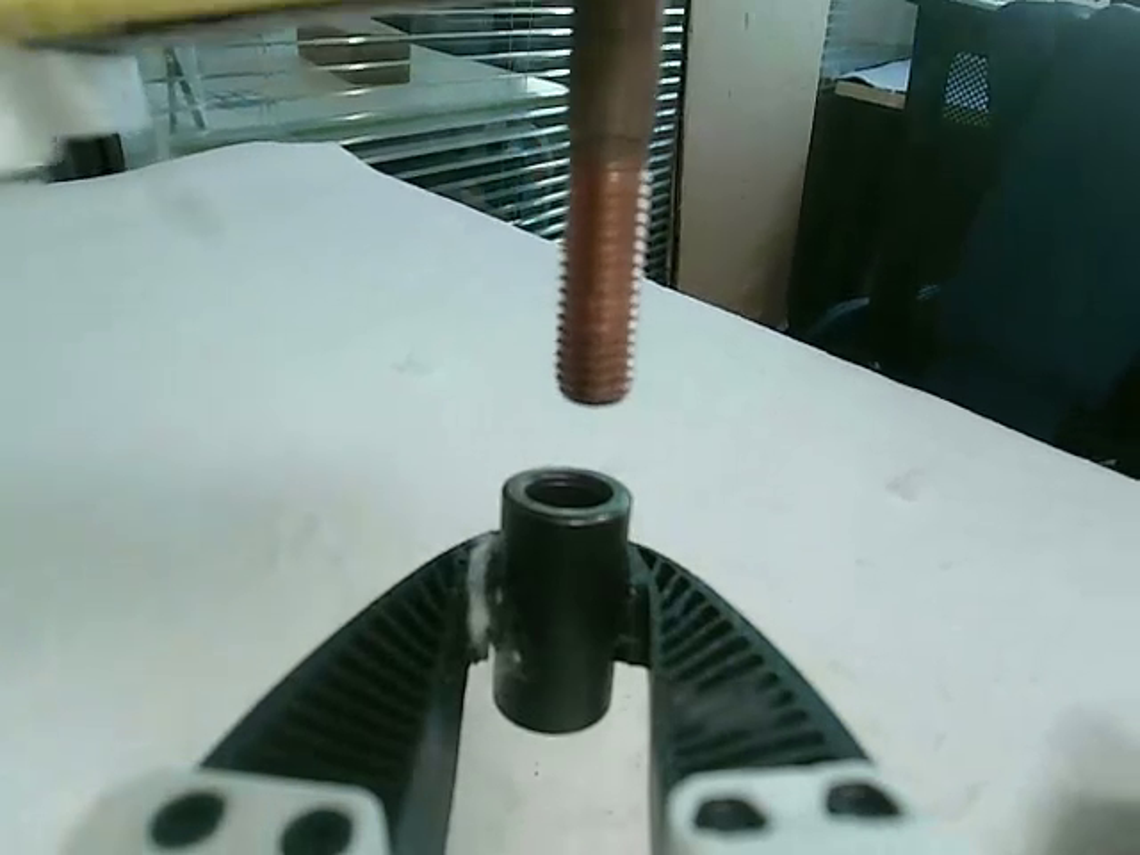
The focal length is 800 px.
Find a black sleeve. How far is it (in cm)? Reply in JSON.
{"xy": [565, 531], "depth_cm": 11.8}
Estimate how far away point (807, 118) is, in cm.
146.1
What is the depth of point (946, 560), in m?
0.342
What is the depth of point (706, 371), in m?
0.454
